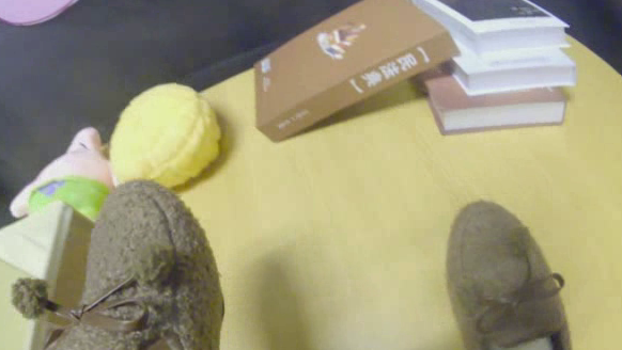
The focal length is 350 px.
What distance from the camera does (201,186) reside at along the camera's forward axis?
43.8cm

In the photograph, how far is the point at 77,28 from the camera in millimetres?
542

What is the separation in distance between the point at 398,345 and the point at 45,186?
49.9 centimetres

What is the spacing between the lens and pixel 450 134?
374 millimetres

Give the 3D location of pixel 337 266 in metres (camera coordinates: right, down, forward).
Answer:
(0.027, 0.096, 0.321)

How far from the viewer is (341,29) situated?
0.444m

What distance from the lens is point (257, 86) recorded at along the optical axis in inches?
19.37

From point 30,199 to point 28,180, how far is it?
43.6 centimetres

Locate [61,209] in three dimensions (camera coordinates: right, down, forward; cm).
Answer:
(-20.2, 2.7, 23.4)

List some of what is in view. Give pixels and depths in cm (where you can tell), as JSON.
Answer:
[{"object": "yellow table", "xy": [363, 220], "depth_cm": 34.4}, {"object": "brown fuzzy shoe", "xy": [145, 272]}, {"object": "pink-and-green plush toy", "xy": [65, 183], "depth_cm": 40.0}, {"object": "brown book", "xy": [350, 63], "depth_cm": 38.8}, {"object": "yellow ball", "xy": [165, 134], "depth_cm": 38.8}]

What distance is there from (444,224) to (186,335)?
0.268m

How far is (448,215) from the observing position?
320 millimetres

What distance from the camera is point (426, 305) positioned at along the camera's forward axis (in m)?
0.274

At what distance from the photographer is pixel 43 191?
393 millimetres

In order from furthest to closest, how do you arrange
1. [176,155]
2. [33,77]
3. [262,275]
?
1. [33,77]
2. [176,155]
3. [262,275]

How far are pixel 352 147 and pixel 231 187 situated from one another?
0.156 meters

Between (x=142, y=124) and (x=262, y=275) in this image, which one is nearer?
(x=262, y=275)

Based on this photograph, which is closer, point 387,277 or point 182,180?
point 387,277
